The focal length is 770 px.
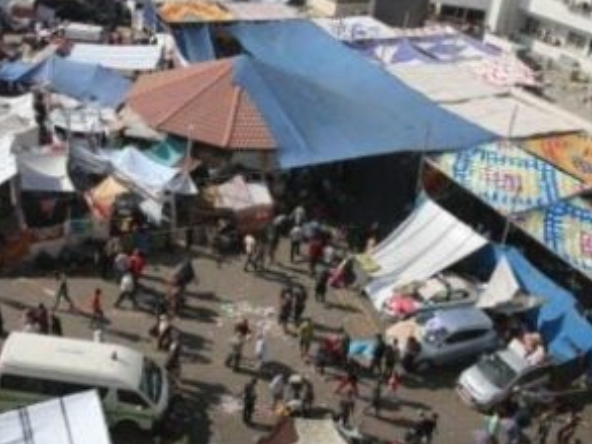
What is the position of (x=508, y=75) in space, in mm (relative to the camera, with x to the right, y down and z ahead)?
(6483, -4538, 24025)

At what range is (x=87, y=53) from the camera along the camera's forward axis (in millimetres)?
26352

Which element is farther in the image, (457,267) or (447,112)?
(447,112)

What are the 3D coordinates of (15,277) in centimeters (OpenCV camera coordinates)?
(-616, 120, 1671)

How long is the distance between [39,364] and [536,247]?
11.8m

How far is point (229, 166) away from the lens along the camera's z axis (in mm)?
20359

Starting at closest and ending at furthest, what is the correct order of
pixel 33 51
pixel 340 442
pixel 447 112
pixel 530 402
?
pixel 340 442, pixel 530 402, pixel 447 112, pixel 33 51

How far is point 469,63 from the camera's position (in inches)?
1006

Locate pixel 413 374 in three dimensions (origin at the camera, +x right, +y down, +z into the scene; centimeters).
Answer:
(228, 299, 1572)

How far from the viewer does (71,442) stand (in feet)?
34.7

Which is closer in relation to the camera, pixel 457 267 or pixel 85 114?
pixel 457 267

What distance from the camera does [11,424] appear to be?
1055cm

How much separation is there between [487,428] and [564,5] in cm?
1922

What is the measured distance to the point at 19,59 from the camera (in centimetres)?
2688

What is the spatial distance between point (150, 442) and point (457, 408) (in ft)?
19.1

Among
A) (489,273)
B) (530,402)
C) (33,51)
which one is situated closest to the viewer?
(530,402)

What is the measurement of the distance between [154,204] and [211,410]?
611 centimetres

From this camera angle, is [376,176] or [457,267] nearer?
[457,267]

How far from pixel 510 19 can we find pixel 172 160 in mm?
17572

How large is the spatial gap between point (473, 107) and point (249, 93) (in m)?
6.53

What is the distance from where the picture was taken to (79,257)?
1759 cm

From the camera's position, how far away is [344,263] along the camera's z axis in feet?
59.2

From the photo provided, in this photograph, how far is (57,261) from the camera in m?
17.4
